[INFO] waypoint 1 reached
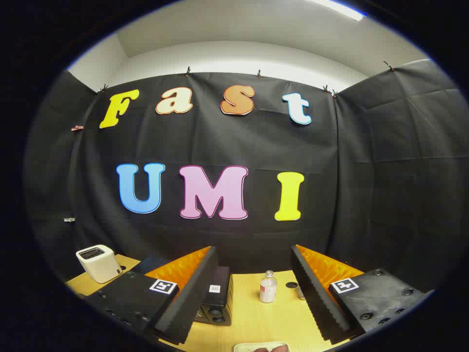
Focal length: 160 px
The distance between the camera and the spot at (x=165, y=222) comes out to 0.77 meters.
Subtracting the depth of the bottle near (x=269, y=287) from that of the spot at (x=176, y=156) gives 0.41 meters.
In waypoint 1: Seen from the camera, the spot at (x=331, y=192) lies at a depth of 0.86 meters.
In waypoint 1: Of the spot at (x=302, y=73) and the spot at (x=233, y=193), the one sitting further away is the spot at (x=302, y=73).
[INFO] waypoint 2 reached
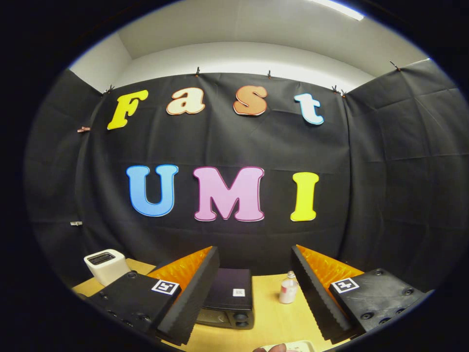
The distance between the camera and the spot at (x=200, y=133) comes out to 0.83 meters.
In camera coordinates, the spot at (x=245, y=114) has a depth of 0.85 meters.
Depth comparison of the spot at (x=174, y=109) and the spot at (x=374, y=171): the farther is the spot at (x=174, y=109).
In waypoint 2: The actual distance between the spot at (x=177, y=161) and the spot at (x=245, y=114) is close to 0.48 meters.
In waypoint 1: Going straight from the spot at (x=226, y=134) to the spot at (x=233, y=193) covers 0.36 meters.
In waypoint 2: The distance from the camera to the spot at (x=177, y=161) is 0.81 meters.
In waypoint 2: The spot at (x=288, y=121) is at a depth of 0.85 meters.
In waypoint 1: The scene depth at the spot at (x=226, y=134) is 0.84 meters.
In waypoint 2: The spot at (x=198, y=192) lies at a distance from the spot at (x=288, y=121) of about 0.67 meters.
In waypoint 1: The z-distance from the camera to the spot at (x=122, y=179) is 0.77 meters.
